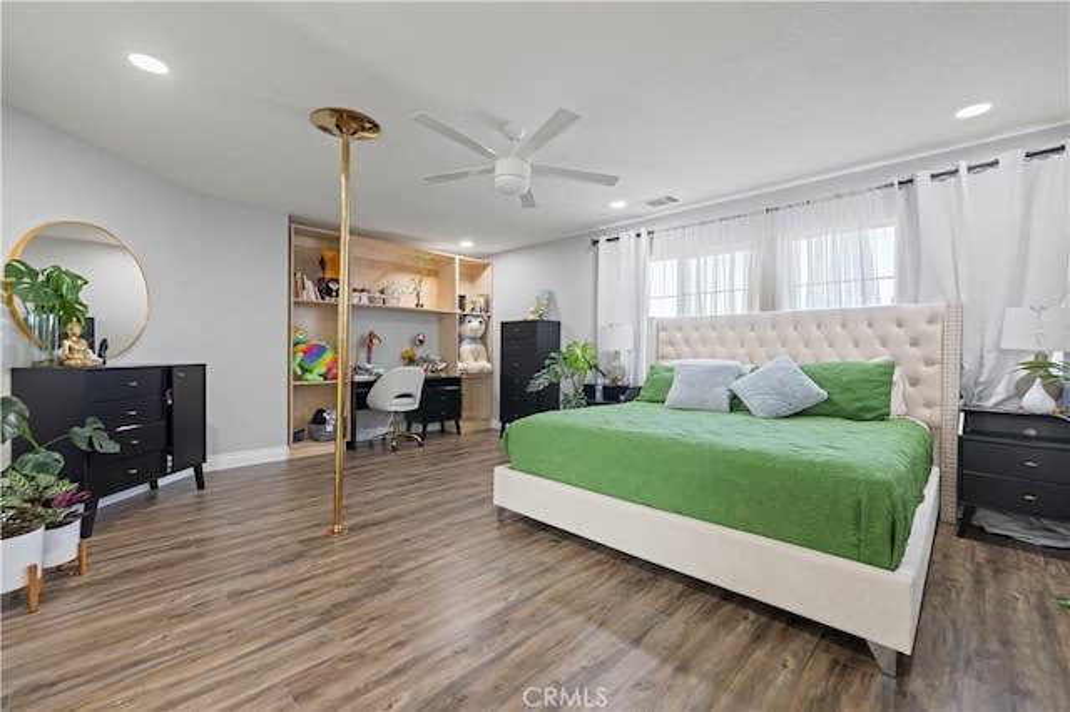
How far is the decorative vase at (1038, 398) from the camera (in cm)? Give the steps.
Edges: (1020, 403), (1056, 403)
Actual size ≈ 20.9 cm
Size in pixels = 1056 - 1020 = 36 px
Focal length ≈ 450 px
Depth = focal length × actual size / size in pixels = 450 × 20.9 / 36 = 261.2 cm
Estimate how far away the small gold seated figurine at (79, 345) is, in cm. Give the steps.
Edges: (77, 319), (77, 367)
Actual size ≈ 29.7 cm
Size in pixels = 367 - 319 = 48 px
Depth = focal length × actual size / size in pixels = 450 × 29.7 / 48 = 278.4 cm
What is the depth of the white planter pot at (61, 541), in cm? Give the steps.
Edges: (79, 519), (43, 568)
Actual size ≈ 27.1 cm
Size in pixels = √((79 - 43)² + (568 - 519)²) = 61 px
Depth = focal length × actual size / size in pixels = 450 × 27.1 / 61 = 199.9 cm
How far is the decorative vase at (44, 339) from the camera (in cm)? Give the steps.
Edges: (39, 312), (52, 363)
Actual size ≈ 31.6 cm
Size in pixels = √((52 - 39)² + (363 - 312)²) = 53 px
Depth = focal length × actual size / size in pixels = 450 × 31.6 / 53 = 268.3 cm
